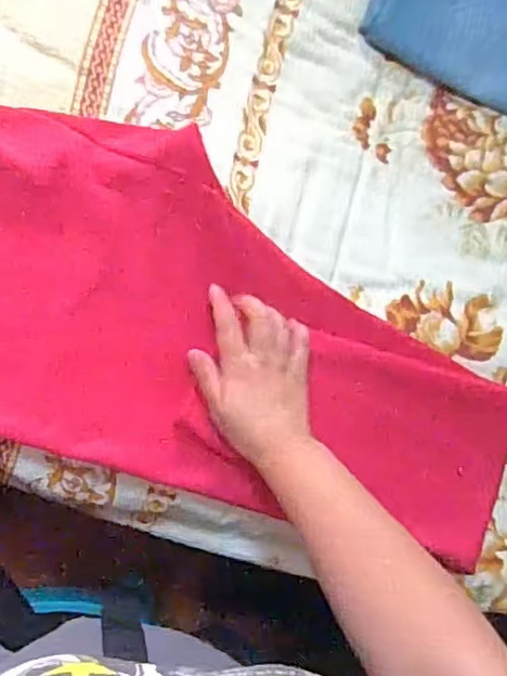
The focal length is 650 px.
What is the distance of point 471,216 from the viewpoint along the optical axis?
666 millimetres

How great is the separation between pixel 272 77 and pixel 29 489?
0.422 meters

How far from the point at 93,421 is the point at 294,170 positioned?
28.6 centimetres

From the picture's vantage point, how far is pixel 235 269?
0.550 m

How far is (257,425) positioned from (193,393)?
0.062 metres

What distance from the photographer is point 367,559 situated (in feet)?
1.374

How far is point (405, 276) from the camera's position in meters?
0.623

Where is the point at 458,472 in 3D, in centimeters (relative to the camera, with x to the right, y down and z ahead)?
(17.3, 11.9, 58.0)

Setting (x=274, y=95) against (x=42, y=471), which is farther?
(x=274, y=95)

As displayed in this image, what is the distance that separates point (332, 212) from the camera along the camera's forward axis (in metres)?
0.612

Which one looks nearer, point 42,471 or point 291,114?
point 42,471

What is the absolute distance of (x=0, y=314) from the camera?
49.5 centimetres

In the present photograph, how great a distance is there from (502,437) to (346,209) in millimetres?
245

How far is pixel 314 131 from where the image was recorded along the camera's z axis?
618 mm

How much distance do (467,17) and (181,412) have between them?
45.8cm

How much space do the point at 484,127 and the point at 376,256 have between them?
180mm

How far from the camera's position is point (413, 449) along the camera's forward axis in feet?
1.875

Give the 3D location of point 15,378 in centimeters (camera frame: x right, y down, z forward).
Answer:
(-19.4, 3.4, 50.1)

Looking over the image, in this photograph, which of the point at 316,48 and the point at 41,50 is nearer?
the point at 41,50

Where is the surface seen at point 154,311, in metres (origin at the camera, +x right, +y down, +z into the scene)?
(-0.084, -0.020, 0.527)

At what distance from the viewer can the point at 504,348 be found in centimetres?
64.3
